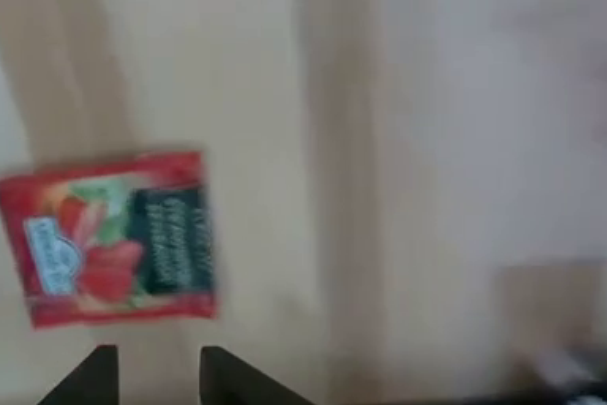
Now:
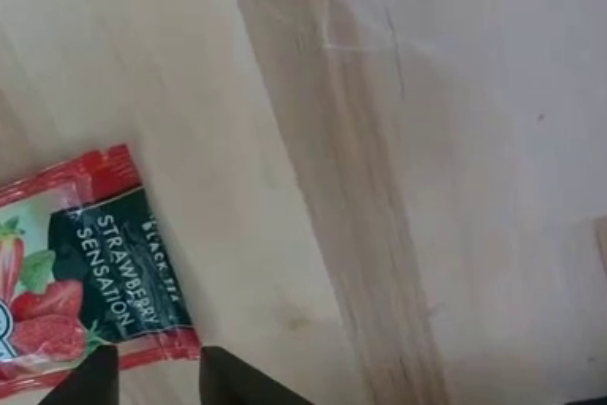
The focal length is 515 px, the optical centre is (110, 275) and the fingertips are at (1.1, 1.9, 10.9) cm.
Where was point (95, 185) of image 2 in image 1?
[169, 176]
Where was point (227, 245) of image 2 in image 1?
[253, 238]
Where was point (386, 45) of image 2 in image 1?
[390, 119]
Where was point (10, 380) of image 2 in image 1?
[62, 311]
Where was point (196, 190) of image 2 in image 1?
[240, 194]
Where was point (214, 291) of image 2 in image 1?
[235, 271]
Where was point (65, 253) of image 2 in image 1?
[135, 220]
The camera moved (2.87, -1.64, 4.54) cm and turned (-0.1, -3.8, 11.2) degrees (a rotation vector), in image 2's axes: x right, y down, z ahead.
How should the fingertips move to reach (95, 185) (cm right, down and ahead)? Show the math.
Match in image 1: (169, 176)
Lens distortion: small
With the camera's turn undone = (169, 176) rotated by (0.1, 3.8, -11.2) degrees = (183, 161)
Shift in x = 183 − 95 = 88 px
Pixels from centre = 183 − 110 = 73 px
Depth = (focal length × move right − pixels from centre × move ahead) / shift = (515 × 2.87 − 73 × 4.54) / 88 = (1478.05 − 331.42) / 88 = 1146.63 / 88 = 13.0 cm
Right of the camera = (x − centre x) × depth / focal length = (95 − 110) × 13.0 / 515 = -0.4 cm
Down from the camera = (y − centre y) × depth / focal length = (185 − 275) × 13.0 / 515 = -2.3 cm
Offset = (right, down, depth) − fingertips = (-0.4, -2.3, 13.0) − (1.1, 1.9, 10.9) = (-1.5, -4.2, 2.1) cm
Between the fingers? no
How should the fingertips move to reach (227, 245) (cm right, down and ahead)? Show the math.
Match in image 1: (253, 238)
Lens distortion: small
With the camera's turn undone = (253, 238) rotated by (0.1, 3.8, -11.2) degrees = (280, 205)
Shift in x = 280 − 227 = 53 px
Pixels from centre = 280 − 110 = 170 px
Depth = (focal length × move right − pixels from centre × move ahead) / shift = (515 × 2.87 − 170 × 4.54) / 53 = (1478.05 − 771.8) / 53 = 706.25 / 53 = 13.3 cm
Right of the camera = (x − centre x) × depth / focal length = (227 − 110) × 13.3 / 515 = 3.0 cm
Down from the camera = (y − centre y) × depth / focal length = (245 − 275) × 13.3 / 515 = -0.8 cm
Offset = (right, down, depth) − fingertips = (3.0, -0.8, 13.3) − (1.1, 1.9, 10.9) = (1.9, -2.7, 2.4) cm
Between the fingers? no
